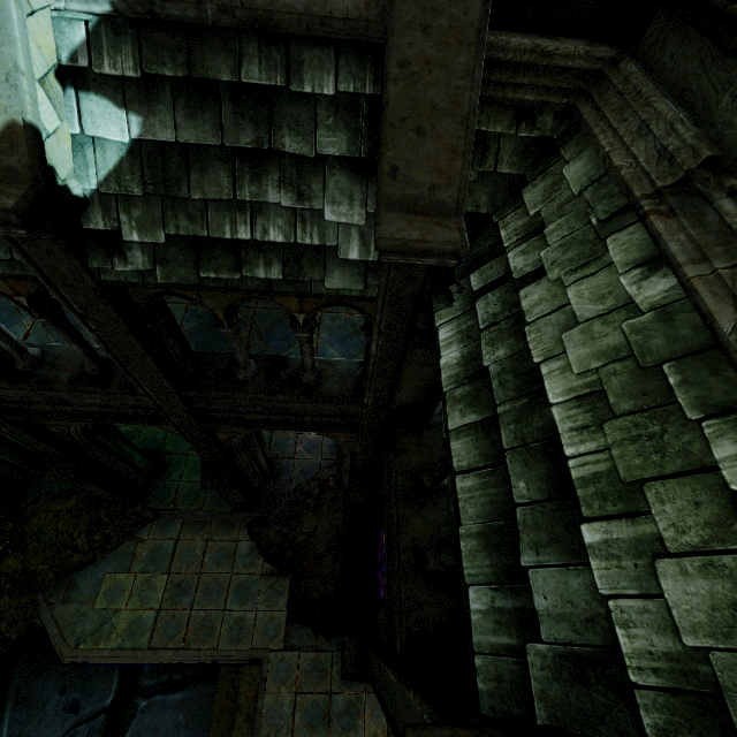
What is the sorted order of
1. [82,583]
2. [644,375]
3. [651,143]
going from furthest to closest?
[82,583]
[651,143]
[644,375]

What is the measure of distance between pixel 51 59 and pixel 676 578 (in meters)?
5.39

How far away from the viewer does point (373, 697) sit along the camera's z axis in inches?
340

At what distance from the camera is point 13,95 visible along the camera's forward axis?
8.46 ft

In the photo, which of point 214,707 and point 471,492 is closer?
point 471,492

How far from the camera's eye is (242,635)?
9.10 metres

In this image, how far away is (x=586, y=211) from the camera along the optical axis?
279 centimetres

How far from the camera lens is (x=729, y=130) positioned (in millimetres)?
2273

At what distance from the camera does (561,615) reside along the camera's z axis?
75.4 inches

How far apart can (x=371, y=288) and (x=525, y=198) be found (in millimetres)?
1609

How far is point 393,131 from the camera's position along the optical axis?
2.74m

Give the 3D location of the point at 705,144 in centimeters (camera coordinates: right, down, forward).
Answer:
(212, -141, 231)

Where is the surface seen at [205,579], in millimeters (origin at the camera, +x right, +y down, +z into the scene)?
(-4273, 5542, 9664)

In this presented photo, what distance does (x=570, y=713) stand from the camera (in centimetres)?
174

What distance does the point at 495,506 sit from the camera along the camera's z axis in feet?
7.86

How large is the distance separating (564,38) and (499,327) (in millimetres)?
2697

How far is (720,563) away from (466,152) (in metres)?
2.87

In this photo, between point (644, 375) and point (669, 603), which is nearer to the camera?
point (669, 603)

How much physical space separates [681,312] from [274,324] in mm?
6620

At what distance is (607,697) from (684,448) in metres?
1.21

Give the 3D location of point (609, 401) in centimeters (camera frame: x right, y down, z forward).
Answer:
(141, 19, 215)

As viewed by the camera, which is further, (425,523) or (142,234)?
(425,523)

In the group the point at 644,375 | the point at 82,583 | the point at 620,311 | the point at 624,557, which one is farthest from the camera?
the point at 82,583
